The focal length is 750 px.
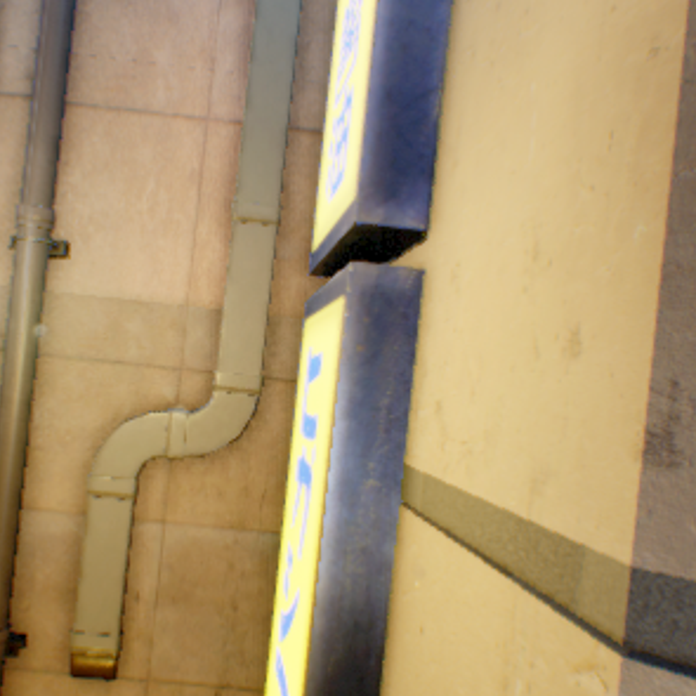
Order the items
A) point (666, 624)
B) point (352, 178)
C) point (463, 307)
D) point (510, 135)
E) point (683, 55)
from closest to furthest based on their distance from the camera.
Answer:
1. point (666, 624)
2. point (683, 55)
3. point (510, 135)
4. point (463, 307)
5. point (352, 178)

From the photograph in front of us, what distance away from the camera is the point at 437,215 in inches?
123

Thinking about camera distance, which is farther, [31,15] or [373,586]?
[31,15]

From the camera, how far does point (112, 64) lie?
4838 mm

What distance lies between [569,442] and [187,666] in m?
3.84

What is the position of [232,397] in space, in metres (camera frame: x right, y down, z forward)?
(-0.76, 0.32, 4.78)

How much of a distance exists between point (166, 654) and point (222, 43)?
403 centimetres

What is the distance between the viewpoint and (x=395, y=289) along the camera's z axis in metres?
3.21

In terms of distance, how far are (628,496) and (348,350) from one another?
1743 mm

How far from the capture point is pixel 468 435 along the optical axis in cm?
246

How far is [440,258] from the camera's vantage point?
9.90ft

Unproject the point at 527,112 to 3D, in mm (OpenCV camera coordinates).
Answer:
(497, -676, 2302)

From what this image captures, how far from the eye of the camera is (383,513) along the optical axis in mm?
3161

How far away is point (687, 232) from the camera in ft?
4.96

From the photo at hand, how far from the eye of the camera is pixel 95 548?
4.59 meters

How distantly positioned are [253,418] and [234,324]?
63 cm

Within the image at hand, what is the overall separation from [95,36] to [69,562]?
11.3 ft

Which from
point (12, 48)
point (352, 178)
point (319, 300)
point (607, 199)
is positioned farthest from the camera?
point (12, 48)

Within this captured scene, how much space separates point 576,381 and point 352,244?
2.00 meters

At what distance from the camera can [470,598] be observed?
7.43ft

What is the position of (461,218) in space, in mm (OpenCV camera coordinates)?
(383, -460, 2808)

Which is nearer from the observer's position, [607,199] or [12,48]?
[607,199]

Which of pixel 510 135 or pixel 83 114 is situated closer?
pixel 510 135
